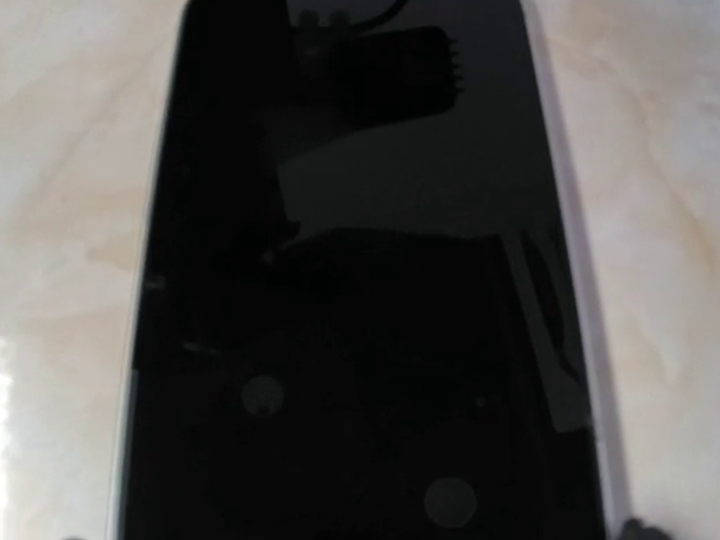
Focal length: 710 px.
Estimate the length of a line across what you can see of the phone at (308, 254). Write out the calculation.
Actual span: about 7.6 cm
Edges: (147, 254), (588, 254)
Span in pixels = 588 - 147 = 441 px
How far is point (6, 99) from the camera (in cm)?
14.6
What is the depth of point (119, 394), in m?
0.113
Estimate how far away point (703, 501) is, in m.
0.100
